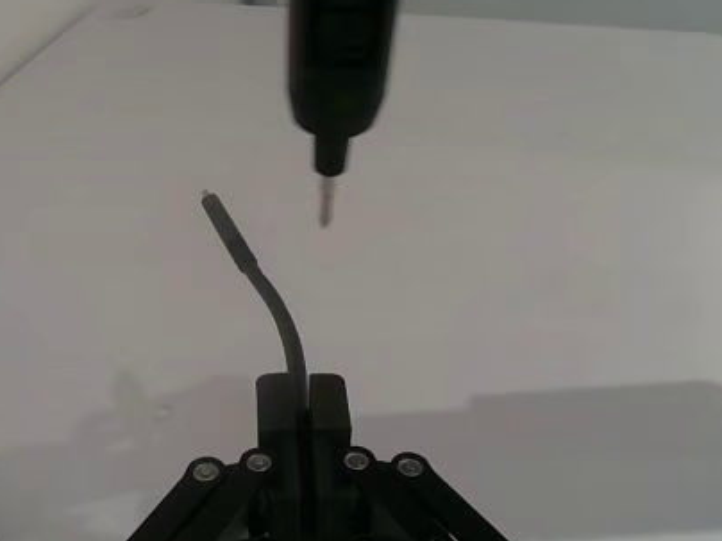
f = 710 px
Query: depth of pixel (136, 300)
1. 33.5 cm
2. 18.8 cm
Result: 1
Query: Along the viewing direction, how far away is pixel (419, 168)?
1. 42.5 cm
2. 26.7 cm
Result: 1
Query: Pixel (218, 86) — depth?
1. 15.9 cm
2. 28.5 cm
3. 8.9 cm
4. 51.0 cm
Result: 4
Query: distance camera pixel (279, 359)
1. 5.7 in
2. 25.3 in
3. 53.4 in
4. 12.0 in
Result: 4
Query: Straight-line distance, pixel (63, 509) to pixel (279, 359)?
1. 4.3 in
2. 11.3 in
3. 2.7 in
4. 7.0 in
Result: 1
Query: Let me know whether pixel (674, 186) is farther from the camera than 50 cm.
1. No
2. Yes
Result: 1
